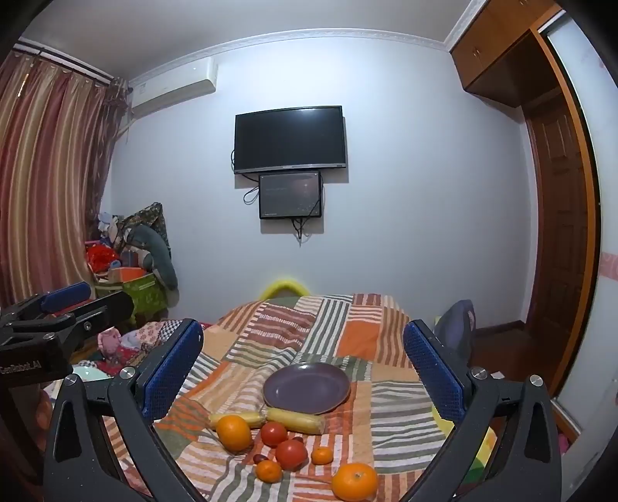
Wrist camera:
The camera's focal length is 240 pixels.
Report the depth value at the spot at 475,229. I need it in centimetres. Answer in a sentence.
The spot at 475,229 appears at a camera distance of 140.0 cm.
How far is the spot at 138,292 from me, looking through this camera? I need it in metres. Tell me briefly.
The depth of the spot at 138,292 is 1.343 m.
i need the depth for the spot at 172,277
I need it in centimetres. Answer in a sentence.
The camera is separated from the spot at 172,277 by 158.4 cm.
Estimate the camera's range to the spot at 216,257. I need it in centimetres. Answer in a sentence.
In this image, the depth of the spot at 216,257 is roughly 162.2 cm.
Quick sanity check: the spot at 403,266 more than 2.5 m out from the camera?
no
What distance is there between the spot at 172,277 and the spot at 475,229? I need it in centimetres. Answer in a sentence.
The segment joining the spot at 172,277 and the spot at 475,229 has a length of 226.0 cm.
